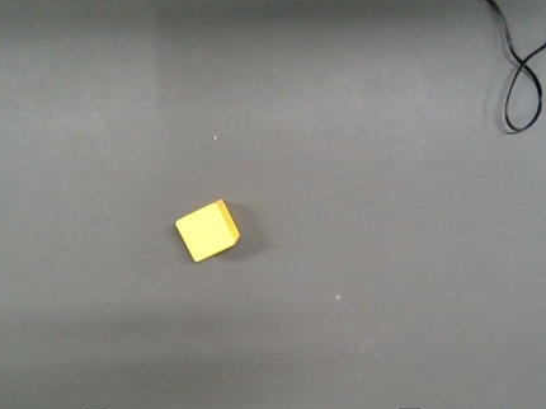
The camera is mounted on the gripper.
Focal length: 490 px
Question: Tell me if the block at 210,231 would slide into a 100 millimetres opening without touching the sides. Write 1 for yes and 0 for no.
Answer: 1

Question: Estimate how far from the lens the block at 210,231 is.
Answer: About 534 millimetres

